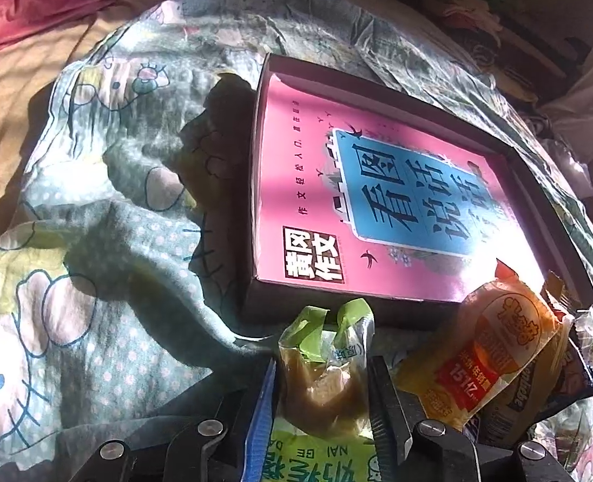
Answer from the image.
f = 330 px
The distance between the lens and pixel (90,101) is 8 inches.
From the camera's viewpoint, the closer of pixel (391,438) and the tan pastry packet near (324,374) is pixel (391,438).
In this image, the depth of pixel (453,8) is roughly 48 inches.
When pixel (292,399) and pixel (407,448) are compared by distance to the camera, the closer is pixel (407,448).
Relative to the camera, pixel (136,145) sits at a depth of 8 inches.
